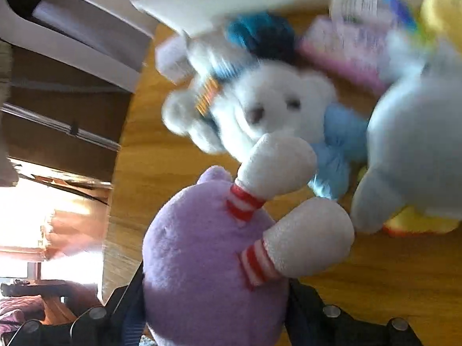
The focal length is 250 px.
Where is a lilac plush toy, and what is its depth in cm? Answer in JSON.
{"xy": [219, 263], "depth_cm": 8.1}
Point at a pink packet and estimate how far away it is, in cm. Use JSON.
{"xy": [346, 49], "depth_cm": 13.7}
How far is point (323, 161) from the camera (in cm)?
12.9
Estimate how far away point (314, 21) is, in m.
0.168
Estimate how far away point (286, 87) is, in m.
0.123
